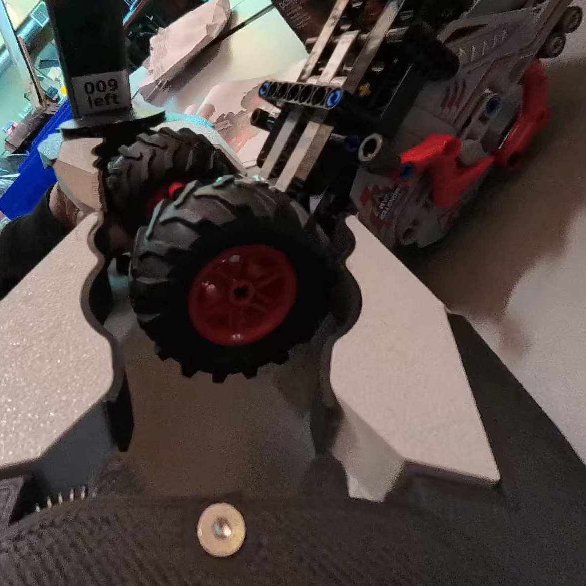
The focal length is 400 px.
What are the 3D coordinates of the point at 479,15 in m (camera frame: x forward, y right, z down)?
(0.127, 0.055, -0.086)

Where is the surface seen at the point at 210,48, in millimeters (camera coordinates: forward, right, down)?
(605, -138, -401)

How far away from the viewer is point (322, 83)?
134 millimetres

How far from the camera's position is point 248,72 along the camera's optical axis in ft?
1.397

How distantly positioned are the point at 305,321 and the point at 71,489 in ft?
0.234

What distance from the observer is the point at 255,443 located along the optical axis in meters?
0.173

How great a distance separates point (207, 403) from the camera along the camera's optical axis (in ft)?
0.660

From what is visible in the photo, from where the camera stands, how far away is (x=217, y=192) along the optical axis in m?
0.101

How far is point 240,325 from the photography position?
0.115m

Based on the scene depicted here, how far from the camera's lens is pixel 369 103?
122 millimetres

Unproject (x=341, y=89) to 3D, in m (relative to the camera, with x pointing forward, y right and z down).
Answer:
(0.116, 0.013, -0.060)

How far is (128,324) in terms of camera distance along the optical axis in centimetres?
29.7

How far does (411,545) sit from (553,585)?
18mm

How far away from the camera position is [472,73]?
13.0 centimetres
